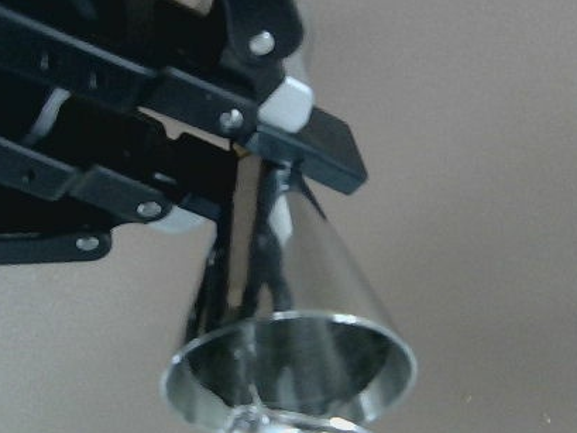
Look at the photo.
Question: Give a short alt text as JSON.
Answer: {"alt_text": "A black robot gripper holding a shiny metal cone with its open end facing the camera."}

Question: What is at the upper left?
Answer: It is a black mechanical gripper.

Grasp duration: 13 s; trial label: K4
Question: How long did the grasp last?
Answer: The grasp lasted 13 s.

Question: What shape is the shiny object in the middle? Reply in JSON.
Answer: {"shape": "cone"}

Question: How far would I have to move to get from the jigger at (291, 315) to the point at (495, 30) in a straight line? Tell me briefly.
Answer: Roughly 10 inches.

